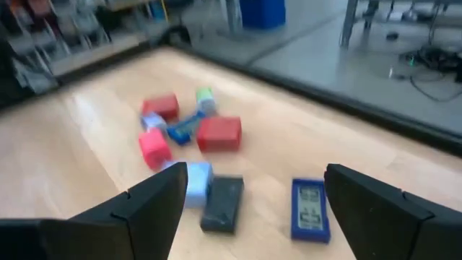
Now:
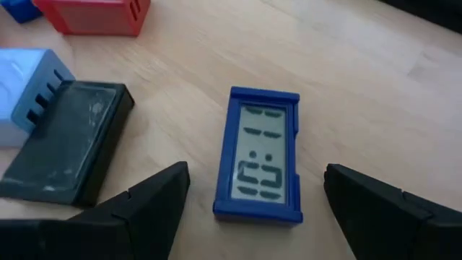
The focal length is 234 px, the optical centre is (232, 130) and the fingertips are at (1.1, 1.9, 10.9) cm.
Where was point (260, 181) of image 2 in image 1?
[310, 221]
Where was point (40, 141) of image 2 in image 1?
[212, 203]
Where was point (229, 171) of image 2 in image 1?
[296, 216]
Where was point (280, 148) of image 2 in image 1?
[318, 206]
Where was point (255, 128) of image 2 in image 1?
[305, 197]
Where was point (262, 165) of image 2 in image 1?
[310, 214]
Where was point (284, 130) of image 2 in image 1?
[319, 197]
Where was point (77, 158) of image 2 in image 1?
[230, 209]
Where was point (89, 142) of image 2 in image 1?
[233, 203]
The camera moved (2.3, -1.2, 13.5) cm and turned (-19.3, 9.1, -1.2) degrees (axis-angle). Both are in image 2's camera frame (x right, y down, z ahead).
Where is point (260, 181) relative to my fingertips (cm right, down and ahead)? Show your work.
Same point in image 1: (310, 221)
Lens distortion: too large to triangulate
Estimated depth ~ 8.9 cm
Right of the camera = (x - centre x) * depth / focal length = (260 - 232) * 8.9 / 234 = 1.1 cm
Down from the camera = (y - centre y) * depth / focal length = (181 - 130) * 8.9 / 234 = 1.9 cm
Offset = (right, down, depth) - fingertips = (1.1, 1.9, 8.9) - (1.1, 1.9, 10.9) = (0.0, 0.0, -2.0) cm
Between the fingers? yes
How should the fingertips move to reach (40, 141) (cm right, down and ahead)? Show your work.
Same point in image 1: (212, 203)
Lens distortion: small
Corrected for the turn = (212, 203) rotated by (19.3, -9.1, 1.2) degrees = (174, 122)
Shift in x = 174 - 40 = 134 px
Pixels from centre = 174 - 232 = -58 px
Depth = (focal length * move right - pixels from centre * move ahead) / shift = (234 * 2.3 - (-58) * 13.5) / 134 = (538.2 - (-783)) / 134 = 1321.2 / 134 = 9.9 cm
Right of the camera = (x - centre x) * depth / focal length = (40 - 232) * 9.9 / 234 = -8.1 cm
Down from the camera = (y - centre y) * depth / focal length = (141 - 130) * 9.9 / 234 = 0.5 cm
Offset = (right, down, depth) - fingertips = (-8.1, 0.5, 9.9) - (1.1, 1.9, 10.9) = (-9.2, -1.4, -1.0) cm
Between the fingers? no
